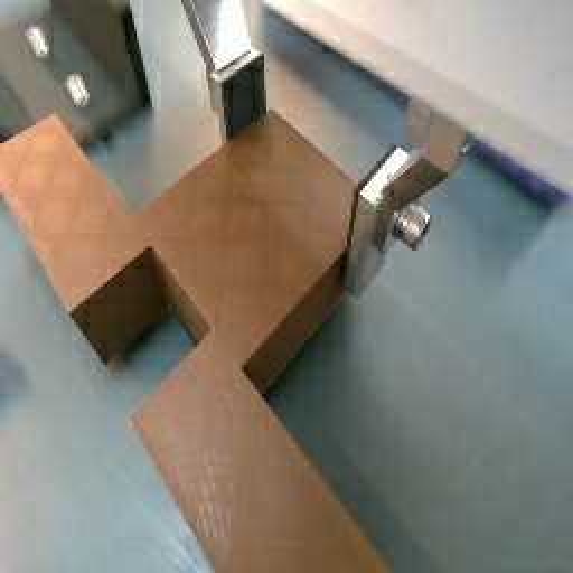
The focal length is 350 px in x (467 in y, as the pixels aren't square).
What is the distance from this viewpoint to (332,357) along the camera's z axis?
148mm

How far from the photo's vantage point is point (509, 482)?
0.424 ft

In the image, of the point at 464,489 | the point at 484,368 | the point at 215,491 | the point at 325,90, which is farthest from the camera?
the point at 325,90

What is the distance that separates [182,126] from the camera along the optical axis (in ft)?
0.672

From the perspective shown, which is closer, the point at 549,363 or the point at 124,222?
the point at 124,222

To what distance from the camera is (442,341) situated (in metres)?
0.153

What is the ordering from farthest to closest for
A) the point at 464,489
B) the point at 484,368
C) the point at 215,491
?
1. the point at 484,368
2. the point at 464,489
3. the point at 215,491

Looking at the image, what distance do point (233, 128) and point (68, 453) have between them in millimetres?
116

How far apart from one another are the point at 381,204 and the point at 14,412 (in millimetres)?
147

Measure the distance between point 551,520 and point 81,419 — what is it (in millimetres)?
176

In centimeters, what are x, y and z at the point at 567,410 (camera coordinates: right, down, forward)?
(11.8, 3.8, 14.2)

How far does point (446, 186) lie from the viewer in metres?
0.193

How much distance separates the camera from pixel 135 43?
0.183m

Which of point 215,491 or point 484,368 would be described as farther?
point 484,368

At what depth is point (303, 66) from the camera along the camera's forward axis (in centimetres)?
23.4

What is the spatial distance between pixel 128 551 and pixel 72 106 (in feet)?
0.591

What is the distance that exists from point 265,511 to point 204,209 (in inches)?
3.23

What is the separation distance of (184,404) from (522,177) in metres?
0.197

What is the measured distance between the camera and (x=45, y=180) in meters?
0.135

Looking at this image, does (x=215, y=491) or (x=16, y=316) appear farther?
(x=16, y=316)

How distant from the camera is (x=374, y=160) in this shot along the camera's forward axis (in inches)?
7.85

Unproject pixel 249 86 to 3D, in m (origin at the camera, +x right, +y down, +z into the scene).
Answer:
(-0.013, -0.063, 0.146)

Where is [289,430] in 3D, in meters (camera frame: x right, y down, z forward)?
(0.004, 0.042, 0.134)
